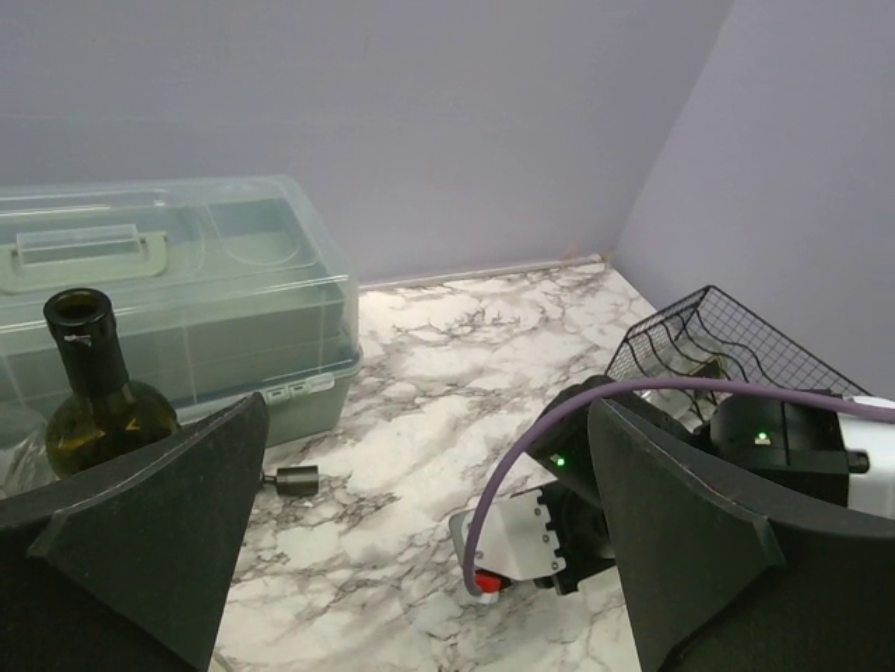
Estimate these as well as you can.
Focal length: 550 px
(1) If horizontal pixel positions are counted from the image's left edge, is the handle's value larger or smaller than the gripper's?
Solution: Smaller
(2) To push the handle off the nearer of the photo's left and right edges, which side of it do I poke, right or left?
Solution: Right
